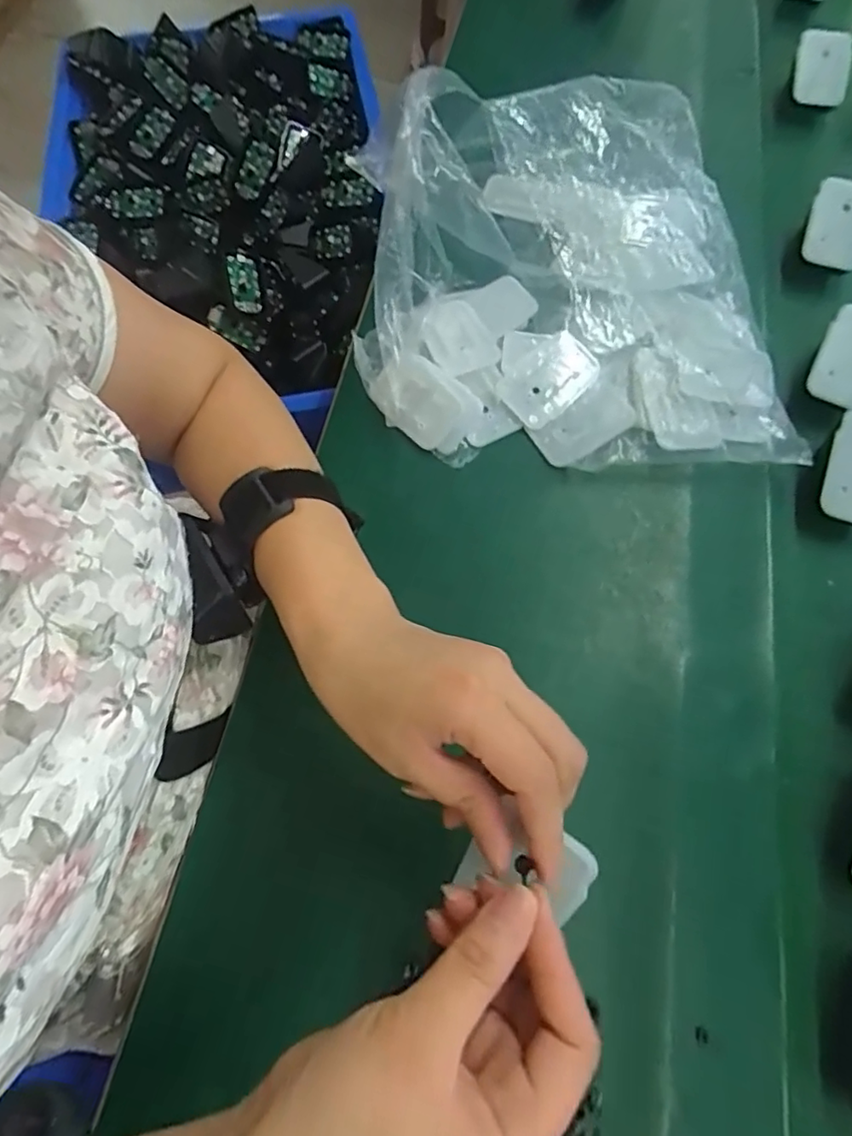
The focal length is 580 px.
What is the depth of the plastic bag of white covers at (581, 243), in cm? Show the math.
Edge pixels: (354, 364), (772, 364)
Physical size ≈ 28.6 cm
Size in pixels = 772 - 354 = 418 px
Distance = focal length * physical size / size in pixels = 580 * 28.6 / 418 = 39.7 cm
